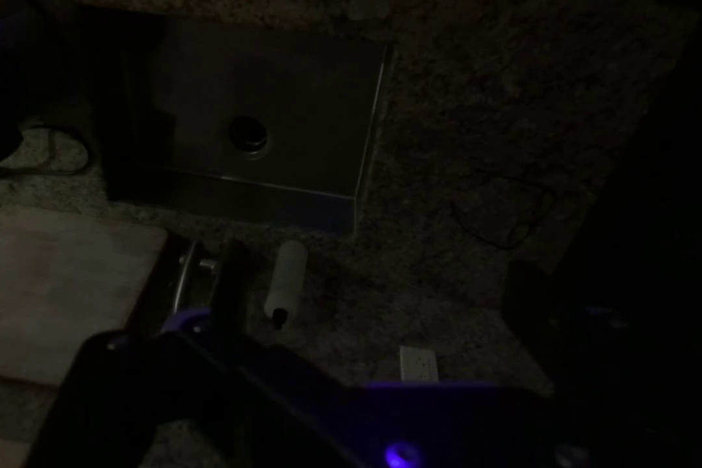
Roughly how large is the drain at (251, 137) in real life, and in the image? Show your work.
Physical span ≈ 8.6 cm
Edges: (233, 120), (262, 148)
Apparent span = √((262 − 233)² + (148 − 120)²) = 40 px
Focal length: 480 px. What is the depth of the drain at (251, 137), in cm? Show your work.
Distance = focal length × physical span ÷ apparent span = 480 × 8.6 ÷ 40 = 103.2 cm
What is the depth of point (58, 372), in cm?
77.5
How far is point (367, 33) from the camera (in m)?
0.727
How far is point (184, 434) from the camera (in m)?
0.755
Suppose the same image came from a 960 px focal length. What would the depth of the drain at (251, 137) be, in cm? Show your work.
Distance = focal length × physical span ÷ apparent span = 960 × 8.6 ÷ 40 = 206.4 cm
